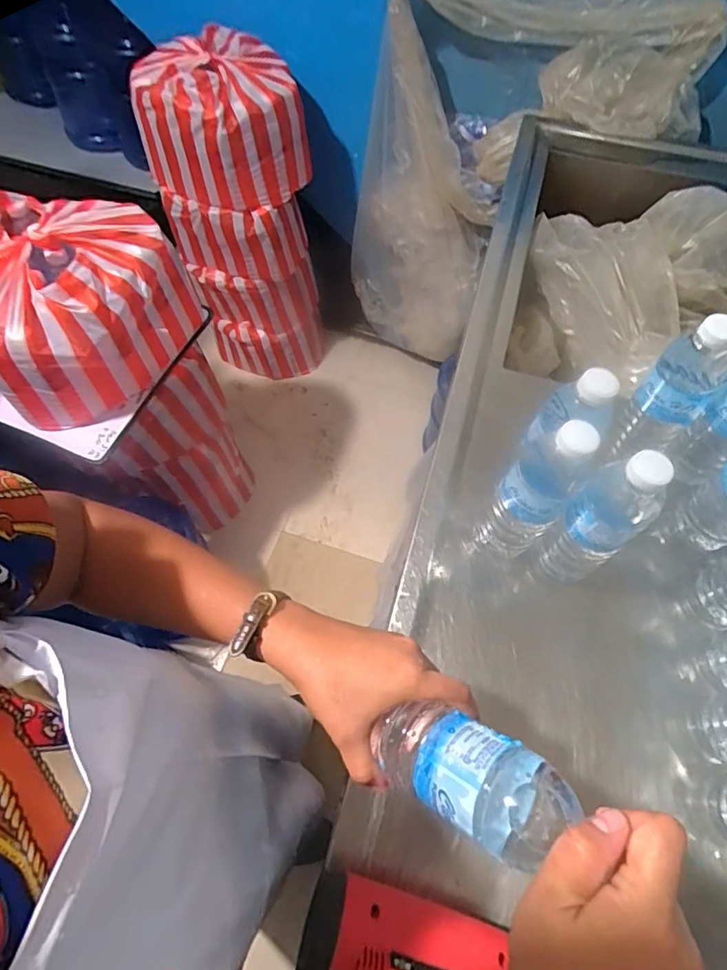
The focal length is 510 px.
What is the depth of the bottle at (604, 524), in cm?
47.1
